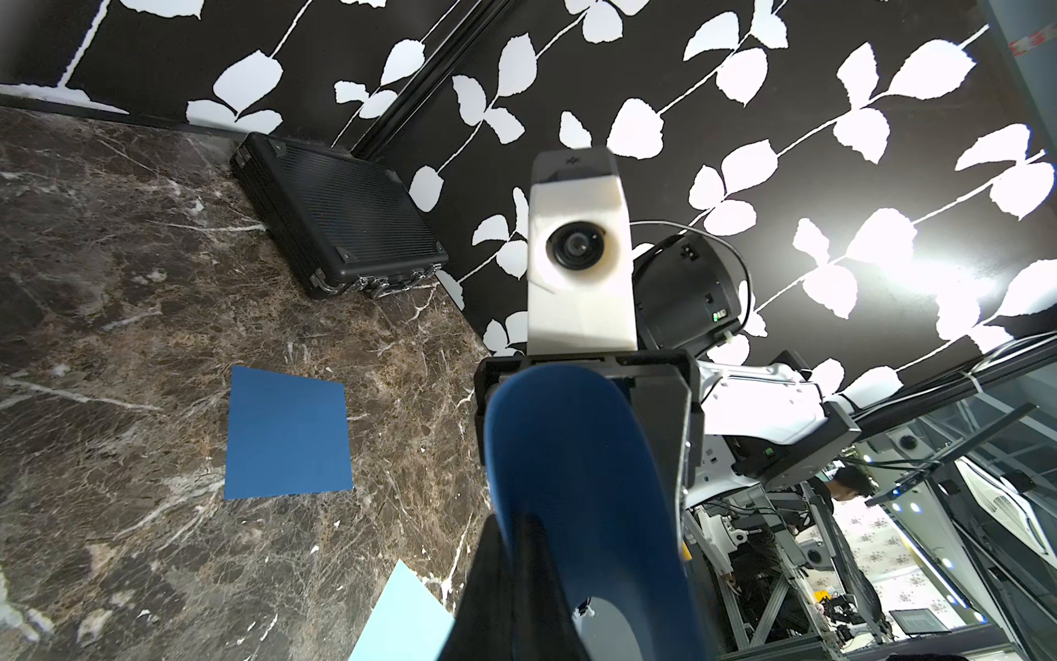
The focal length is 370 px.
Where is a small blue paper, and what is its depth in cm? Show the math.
Position in the image: (288, 425)
Edges: (288, 494), (295, 376)
Size in the image = √((295 - 288)² + (494 - 376)²) = 118 px
Real size ≈ 11.5 cm
Distance from the camera = focal length × real size / size in the image = 370 × 11.5 / 118 = 36.1 cm
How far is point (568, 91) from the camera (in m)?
0.70
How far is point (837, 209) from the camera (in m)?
0.65
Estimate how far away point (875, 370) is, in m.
0.70
